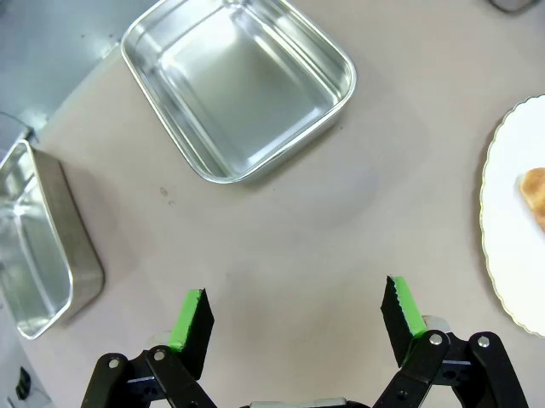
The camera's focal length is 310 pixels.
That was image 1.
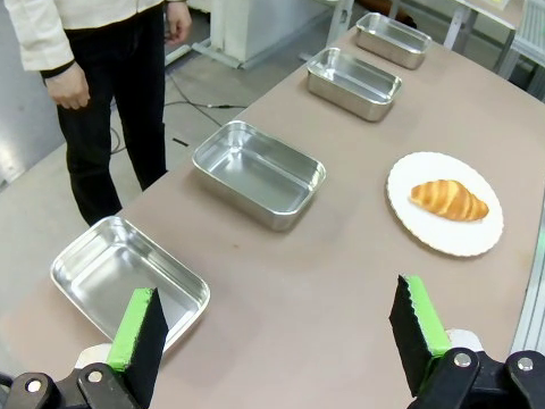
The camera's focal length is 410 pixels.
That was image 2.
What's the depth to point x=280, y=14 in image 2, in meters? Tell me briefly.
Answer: 2.354 meters or so.
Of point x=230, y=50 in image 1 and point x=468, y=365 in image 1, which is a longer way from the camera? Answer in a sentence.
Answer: Point x=230, y=50 in image 1 lies farther out.
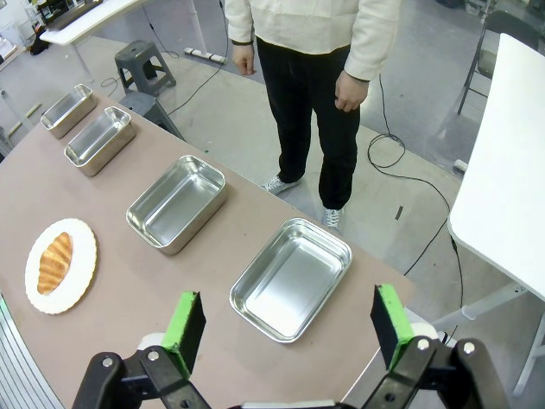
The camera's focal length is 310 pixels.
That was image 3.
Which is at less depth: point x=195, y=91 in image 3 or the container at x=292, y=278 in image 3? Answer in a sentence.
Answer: The container at x=292, y=278 in image 3 is in front.
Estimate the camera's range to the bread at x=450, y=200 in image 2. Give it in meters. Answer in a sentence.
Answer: I'd estimate 0.634 meters.
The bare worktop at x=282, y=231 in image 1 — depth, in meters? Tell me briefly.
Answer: Looks like 0.240 meters.
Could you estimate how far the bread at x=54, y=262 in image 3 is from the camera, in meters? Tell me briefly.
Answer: 0.527 meters from the camera.
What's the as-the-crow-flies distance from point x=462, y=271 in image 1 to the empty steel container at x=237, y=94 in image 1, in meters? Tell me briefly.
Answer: Around 0.237 meters.
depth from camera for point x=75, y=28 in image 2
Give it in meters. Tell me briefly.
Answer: Maybe 0.722 meters.
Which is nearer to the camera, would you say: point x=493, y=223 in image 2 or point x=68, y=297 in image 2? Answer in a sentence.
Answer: The nearer one is point x=68, y=297 in image 2.
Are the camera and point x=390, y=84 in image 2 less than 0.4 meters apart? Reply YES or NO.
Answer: NO
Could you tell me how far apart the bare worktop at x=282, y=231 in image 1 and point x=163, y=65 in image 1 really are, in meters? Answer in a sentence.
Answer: It comes to 0.188 meters.
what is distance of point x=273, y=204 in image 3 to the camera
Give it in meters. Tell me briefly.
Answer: About 0.595 meters from the camera.
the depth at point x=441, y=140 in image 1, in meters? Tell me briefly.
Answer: Maybe 0.223 meters.
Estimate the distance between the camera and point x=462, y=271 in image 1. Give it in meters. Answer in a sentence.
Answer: I'd say 0.212 meters.
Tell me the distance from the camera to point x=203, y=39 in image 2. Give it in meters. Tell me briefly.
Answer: Maybe 2.530 meters.
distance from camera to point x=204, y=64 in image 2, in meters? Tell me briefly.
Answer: Around 2.376 meters.
